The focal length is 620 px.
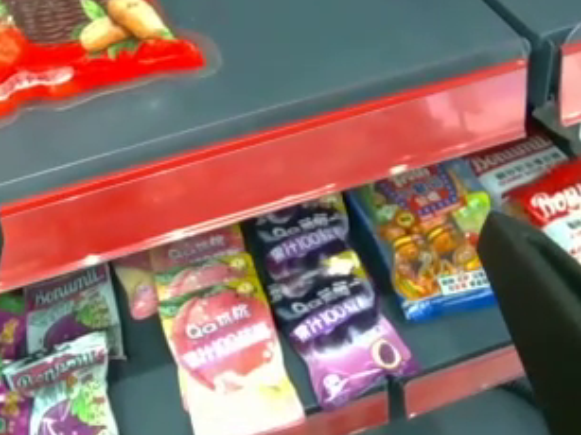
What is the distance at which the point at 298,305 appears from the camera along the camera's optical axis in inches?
27.28

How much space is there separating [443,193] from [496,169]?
0.092 metres

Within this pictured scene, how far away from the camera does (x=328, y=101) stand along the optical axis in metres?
0.309

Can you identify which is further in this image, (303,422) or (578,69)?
(303,422)

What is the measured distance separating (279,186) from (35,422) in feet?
1.417

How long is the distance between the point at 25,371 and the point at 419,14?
0.507m

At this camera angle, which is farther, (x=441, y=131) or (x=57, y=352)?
(x=57, y=352)

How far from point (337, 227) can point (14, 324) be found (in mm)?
385

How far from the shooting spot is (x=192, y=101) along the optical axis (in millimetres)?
306

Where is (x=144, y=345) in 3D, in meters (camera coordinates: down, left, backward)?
(0.139, 0.159, -0.666)

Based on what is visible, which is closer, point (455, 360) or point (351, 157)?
point (351, 157)

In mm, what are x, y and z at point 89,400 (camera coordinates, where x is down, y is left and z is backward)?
(183, 201, -601)

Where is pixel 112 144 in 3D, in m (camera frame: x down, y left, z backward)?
(-0.034, 0.083, -0.285)

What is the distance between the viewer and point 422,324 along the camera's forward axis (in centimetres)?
69.4

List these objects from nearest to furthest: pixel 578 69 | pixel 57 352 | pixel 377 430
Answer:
pixel 578 69 → pixel 57 352 → pixel 377 430

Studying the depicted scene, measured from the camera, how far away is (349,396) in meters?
0.642

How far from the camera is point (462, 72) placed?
327 mm

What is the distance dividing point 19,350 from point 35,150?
43.6 centimetres

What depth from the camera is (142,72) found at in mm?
314

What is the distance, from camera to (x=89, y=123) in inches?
11.60

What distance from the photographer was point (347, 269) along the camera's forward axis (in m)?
0.717

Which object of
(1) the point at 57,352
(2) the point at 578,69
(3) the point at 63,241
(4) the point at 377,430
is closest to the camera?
(3) the point at 63,241

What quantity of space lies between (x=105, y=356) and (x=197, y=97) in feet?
1.312
